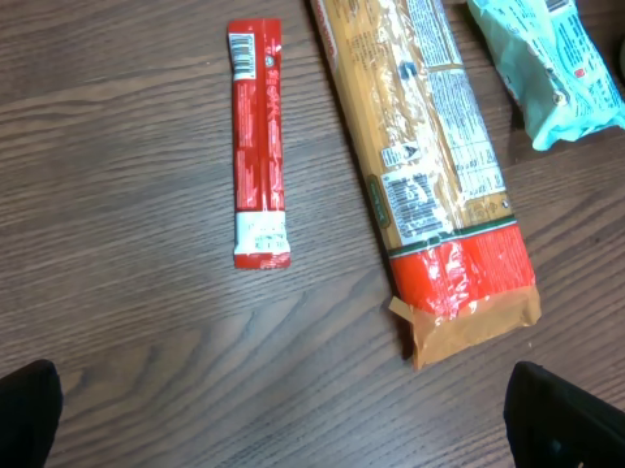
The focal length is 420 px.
**Question:** How much distance separates the camera from pixel (117,267)?
**Answer:** 23.7cm.

**Question:** How much distance separates the camera from pixel (171,434)?
**Answer:** 23.4cm.

**Question:** How much distance separates the camera from pixel (37,160)?
**Answer:** 23.3cm.

**Question:** How much distance separates the camera from pixel (597,190)?
**Answer:** 31.9cm.

**Question:** How much distance separates the camera from pixel (430,92)?
**Answer:** 25.9cm.

**Question:** How much distance separates the camera from pixel (388,86)?
**Answer:** 25.7cm.

**Question:** Pixel (400,187) closer than 10cm to the lens? Answer yes or no.
**Answer:** No.

